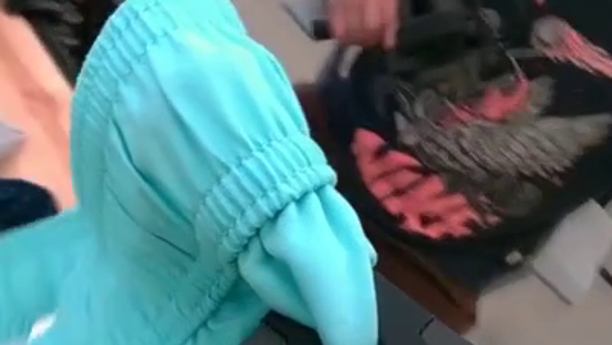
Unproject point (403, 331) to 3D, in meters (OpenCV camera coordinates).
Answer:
(0.014, 0.022, 0.069)

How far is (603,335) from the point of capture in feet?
6.443

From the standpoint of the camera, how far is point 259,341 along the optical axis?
65 mm

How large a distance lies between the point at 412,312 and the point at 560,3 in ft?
1.891

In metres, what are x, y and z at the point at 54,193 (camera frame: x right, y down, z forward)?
(-0.258, 0.022, 0.498)

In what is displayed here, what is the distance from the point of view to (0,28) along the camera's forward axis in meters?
0.594

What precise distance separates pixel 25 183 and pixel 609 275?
7.893ft

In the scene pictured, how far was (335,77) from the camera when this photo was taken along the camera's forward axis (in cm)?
73.9

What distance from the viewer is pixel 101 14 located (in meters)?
0.743

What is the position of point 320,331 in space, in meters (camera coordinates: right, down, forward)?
(0.002, 0.022, 0.069)

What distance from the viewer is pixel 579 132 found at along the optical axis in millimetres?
586

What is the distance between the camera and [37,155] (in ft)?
1.699

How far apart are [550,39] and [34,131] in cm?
57.6

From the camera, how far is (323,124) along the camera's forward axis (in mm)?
762

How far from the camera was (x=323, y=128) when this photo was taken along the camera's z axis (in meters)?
0.762
